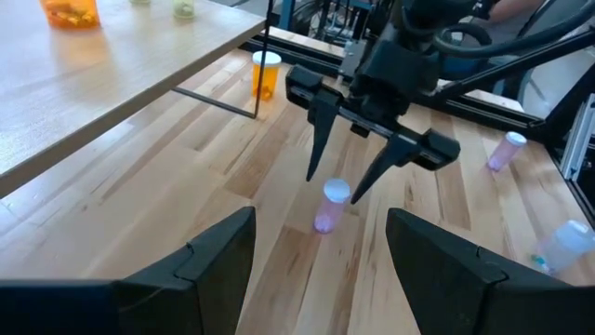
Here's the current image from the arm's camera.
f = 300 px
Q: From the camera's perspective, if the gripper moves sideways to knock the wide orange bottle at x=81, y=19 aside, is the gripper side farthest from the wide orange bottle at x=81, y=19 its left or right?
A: right
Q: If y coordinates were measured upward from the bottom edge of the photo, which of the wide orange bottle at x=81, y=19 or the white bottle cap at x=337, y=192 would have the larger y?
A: the wide orange bottle
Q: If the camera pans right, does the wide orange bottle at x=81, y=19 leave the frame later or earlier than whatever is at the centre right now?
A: earlier
